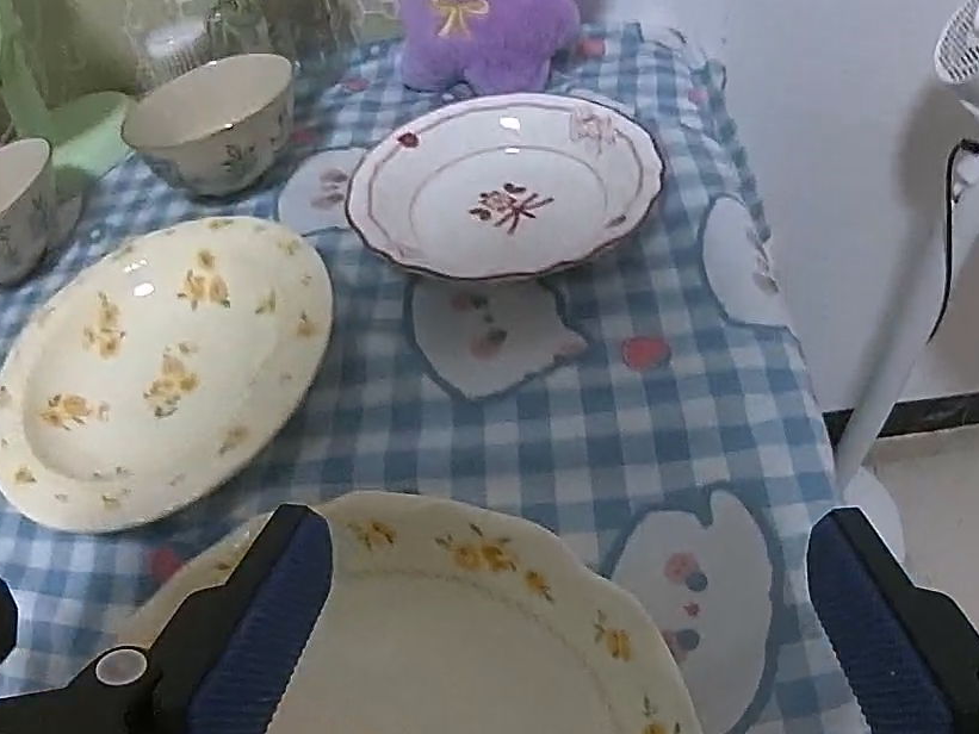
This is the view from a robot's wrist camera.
Comparing the pink-rimmed plate seen at <484, 190> with the wide beige bowl seen at <239, 93>, which is smaller in real life?
=> wide beige bowl
To get to the pink-rimmed plate seen at <484, 190>, must the wide beige bowl seen at <239, 93> move right or left in the picture?
=> right
